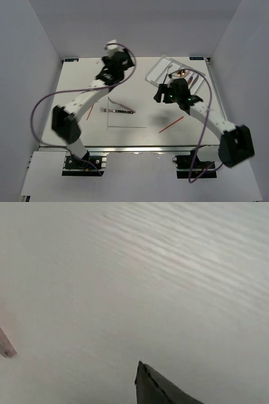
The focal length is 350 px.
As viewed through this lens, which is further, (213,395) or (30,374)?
(30,374)

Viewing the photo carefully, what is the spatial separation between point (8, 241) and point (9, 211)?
0.024 metres

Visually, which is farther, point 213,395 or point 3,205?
point 3,205

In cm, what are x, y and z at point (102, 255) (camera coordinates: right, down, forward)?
(-2.5, -3.5, 26.9)

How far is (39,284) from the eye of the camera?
0.277m

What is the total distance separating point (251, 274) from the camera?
252 mm

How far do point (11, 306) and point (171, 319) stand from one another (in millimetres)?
129

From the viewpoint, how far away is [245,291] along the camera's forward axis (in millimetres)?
253

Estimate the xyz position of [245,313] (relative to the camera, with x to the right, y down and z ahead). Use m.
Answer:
(0.074, 0.008, 0.252)

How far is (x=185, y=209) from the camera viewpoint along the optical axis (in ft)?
0.855

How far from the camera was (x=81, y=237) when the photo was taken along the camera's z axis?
272 mm

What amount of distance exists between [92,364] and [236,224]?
14.1 cm

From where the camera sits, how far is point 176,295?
260 mm

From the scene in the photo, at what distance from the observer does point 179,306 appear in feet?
0.850

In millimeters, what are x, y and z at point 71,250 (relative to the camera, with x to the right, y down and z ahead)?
(-49, -41, 273)

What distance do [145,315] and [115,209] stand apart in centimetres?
8.1

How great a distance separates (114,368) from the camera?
0.870 ft

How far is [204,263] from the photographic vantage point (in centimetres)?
25.8

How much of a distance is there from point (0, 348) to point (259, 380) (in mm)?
197

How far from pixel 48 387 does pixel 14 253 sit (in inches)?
4.40

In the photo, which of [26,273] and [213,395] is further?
[26,273]
